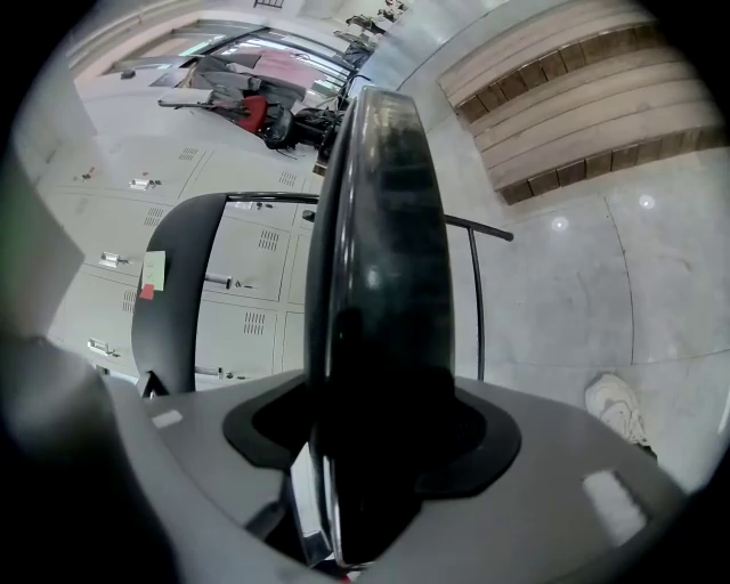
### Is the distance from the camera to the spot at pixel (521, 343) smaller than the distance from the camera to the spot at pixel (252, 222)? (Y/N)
Y.

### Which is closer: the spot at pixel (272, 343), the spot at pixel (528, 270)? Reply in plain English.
Looking at the spot at pixel (272, 343) and the spot at pixel (528, 270), what sits nearer the lens is the spot at pixel (528, 270).

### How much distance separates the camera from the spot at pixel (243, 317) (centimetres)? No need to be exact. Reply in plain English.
The spot at pixel (243, 317) lies at roughly 47 cm from the camera.

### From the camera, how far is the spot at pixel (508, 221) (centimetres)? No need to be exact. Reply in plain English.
The spot at pixel (508, 221) appears at a camera distance of 43 cm.

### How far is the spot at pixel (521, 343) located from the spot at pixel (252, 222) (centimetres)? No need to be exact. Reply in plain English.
As the crow flies, the spot at pixel (521, 343) to the spot at pixel (252, 222) is 92 cm.

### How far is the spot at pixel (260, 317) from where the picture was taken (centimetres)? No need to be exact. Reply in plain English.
The range from the camera to the spot at pixel (260, 317) is 50 cm.

